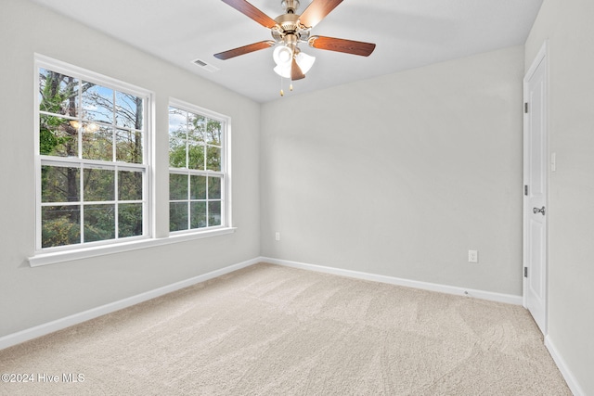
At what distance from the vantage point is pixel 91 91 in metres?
2.54

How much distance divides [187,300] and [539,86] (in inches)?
146

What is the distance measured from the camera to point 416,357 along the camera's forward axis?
1.88 metres

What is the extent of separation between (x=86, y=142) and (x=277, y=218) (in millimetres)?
2546

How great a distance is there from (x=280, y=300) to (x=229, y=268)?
124cm

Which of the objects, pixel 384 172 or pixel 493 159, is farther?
pixel 384 172

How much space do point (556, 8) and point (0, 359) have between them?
4.33 meters

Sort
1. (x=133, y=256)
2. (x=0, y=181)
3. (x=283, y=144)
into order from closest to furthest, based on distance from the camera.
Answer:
(x=0, y=181) → (x=133, y=256) → (x=283, y=144)

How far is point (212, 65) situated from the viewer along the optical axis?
3.13 m

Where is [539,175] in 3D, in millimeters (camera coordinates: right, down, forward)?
(1990, -183, 2275)

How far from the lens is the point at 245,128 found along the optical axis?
13.7 ft

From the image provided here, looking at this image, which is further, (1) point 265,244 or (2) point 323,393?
(1) point 265,244

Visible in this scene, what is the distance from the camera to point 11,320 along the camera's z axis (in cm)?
201

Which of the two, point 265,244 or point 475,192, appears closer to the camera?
point 475,192

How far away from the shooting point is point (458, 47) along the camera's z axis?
2.75 meters

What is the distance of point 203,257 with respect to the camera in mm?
3510

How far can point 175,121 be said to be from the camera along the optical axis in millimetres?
3275

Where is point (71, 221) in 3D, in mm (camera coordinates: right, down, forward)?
(-1947, 201, 2400)

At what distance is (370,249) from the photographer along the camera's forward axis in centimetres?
352

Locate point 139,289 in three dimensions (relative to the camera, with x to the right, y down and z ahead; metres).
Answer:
(-1.60, 0.93, 2.81)

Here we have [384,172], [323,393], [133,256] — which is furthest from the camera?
[384,172]

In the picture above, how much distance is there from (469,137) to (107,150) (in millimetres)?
3642

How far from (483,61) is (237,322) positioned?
3501mm
